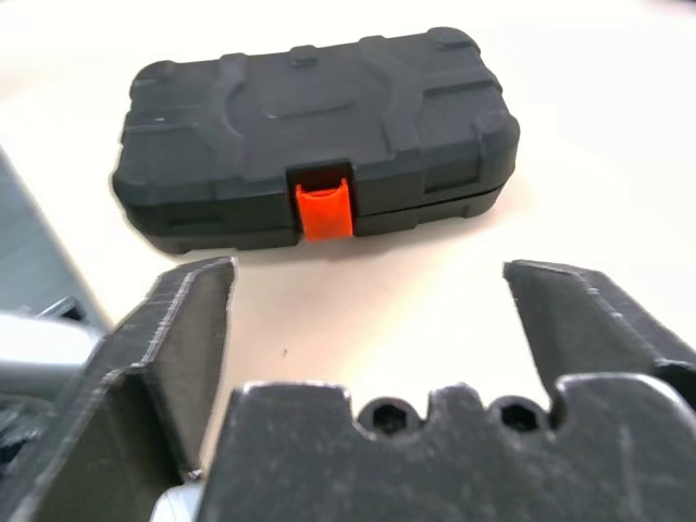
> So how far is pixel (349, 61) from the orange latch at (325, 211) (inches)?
4.4 inches
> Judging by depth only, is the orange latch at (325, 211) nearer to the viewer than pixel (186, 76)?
Yes
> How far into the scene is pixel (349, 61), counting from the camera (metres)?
The depth is 0.269 metres.
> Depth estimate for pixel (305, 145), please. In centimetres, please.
Depth: 22.6 centimetres.
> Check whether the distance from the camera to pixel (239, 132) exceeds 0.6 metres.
No
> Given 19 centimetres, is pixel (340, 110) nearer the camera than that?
No
